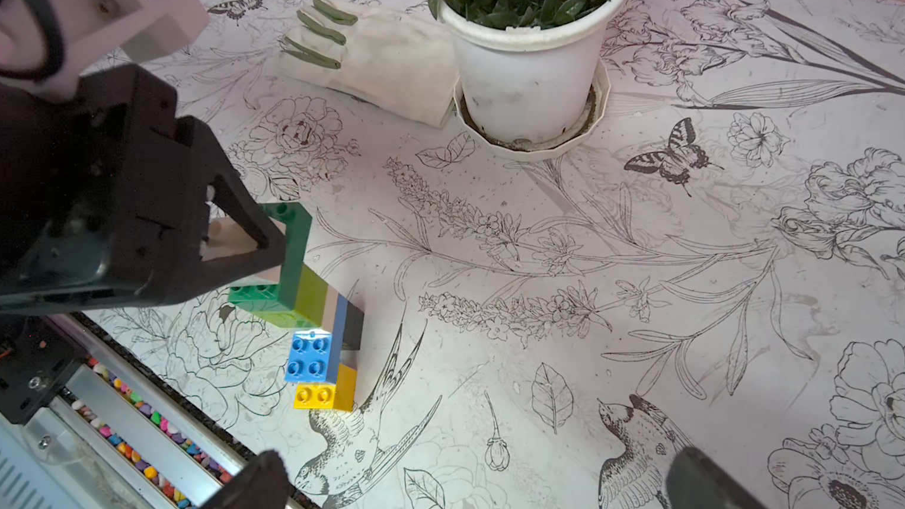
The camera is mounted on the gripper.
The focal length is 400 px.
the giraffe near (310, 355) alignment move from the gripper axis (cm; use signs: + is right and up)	(-12, -11)
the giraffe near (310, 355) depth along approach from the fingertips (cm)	17
